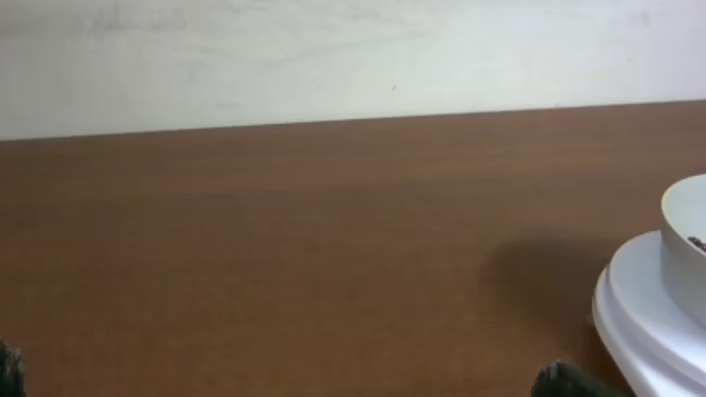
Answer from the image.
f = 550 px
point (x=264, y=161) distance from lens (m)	0.542
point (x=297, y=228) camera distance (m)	0.438
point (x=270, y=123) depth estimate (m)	0.623
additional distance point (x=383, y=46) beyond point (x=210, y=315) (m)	0.249
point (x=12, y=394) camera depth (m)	0.086
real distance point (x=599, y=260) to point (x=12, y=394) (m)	0.400
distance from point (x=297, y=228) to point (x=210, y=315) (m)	0.115
